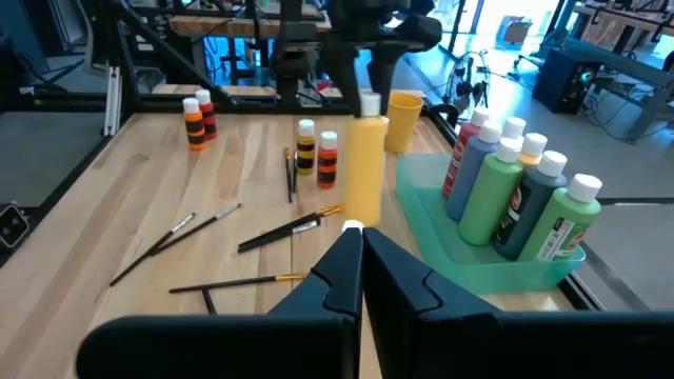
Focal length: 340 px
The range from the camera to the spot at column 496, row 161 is 0.44 meters.
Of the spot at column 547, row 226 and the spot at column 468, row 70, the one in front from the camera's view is the spot at column 547, row 226.
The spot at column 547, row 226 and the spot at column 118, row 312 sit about 0.51 meters from each other.
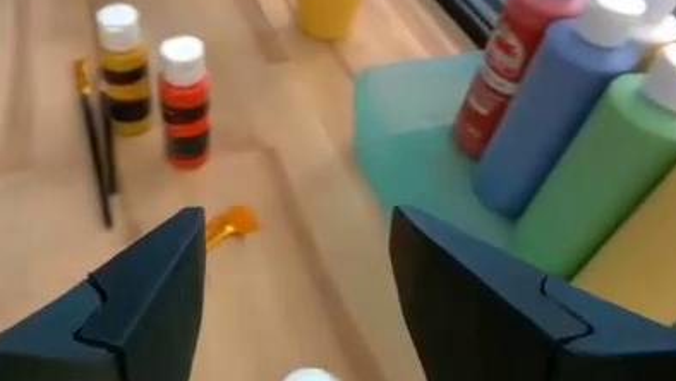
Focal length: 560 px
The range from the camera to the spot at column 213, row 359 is 0.31 meters.
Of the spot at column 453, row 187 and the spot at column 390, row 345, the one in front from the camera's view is the spot at column 390, row 345.
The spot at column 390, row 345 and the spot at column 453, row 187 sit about 0.14 meters from each other.
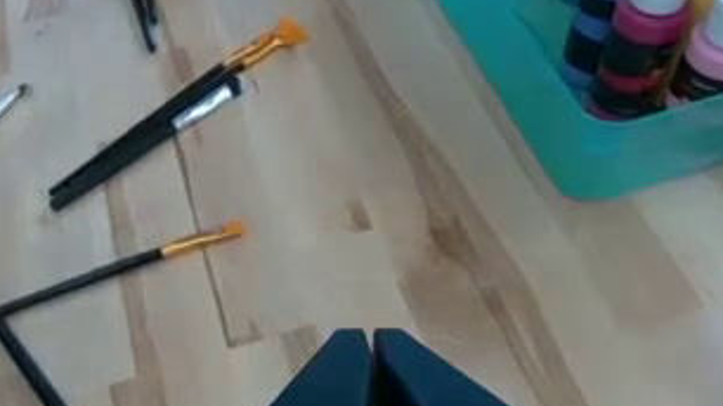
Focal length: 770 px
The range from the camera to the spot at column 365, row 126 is 0.44 meters.
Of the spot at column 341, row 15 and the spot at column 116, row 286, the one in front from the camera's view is the spot at column 116, row 286.
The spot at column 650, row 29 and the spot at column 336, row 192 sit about 0.17 meters from each other.
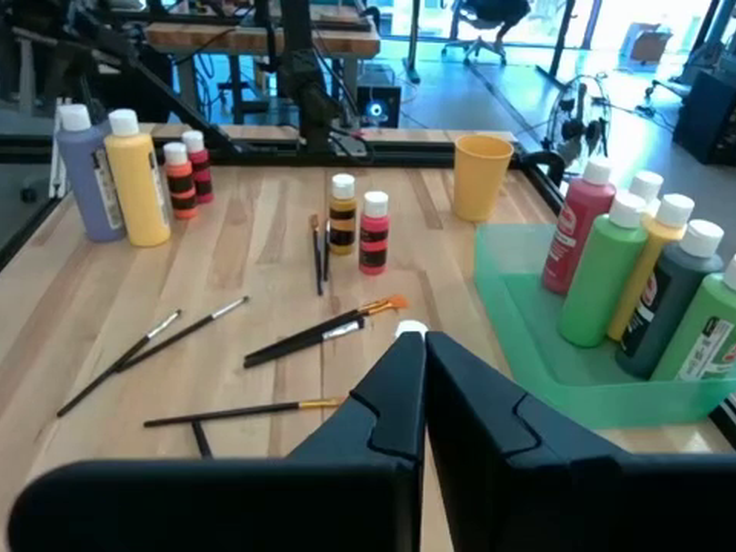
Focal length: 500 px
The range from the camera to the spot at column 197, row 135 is 0.67 meters.
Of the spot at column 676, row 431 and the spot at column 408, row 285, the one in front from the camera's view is the spot at column 676, row 431.
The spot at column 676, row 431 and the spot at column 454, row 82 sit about 3.95 meters from each other.
